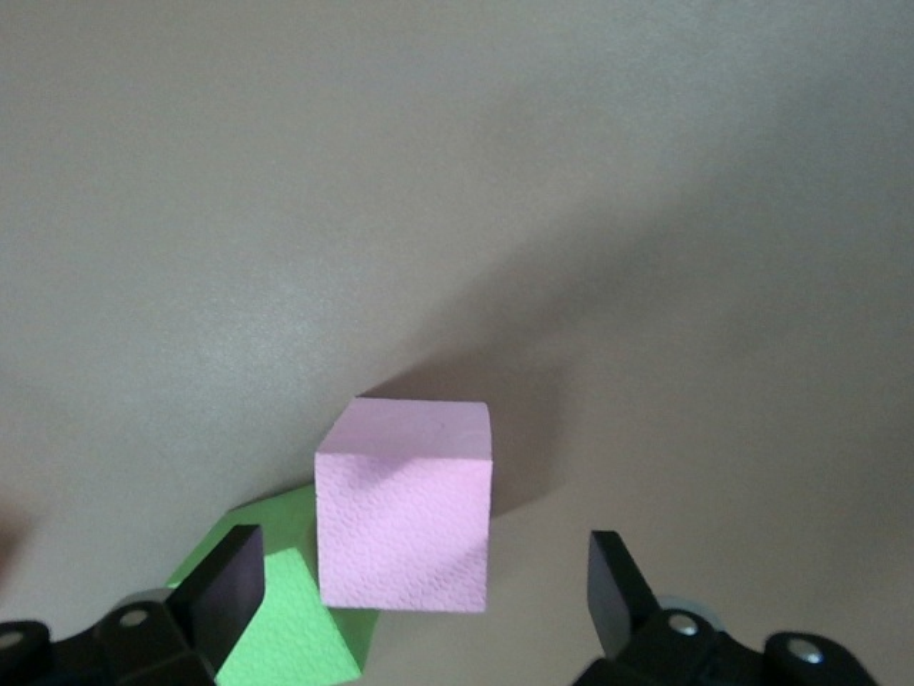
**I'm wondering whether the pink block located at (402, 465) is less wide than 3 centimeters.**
no

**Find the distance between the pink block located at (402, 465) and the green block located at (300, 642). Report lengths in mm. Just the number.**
86

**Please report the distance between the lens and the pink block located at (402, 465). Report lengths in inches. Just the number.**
7.3

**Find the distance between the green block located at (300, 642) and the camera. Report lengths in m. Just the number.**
0.209

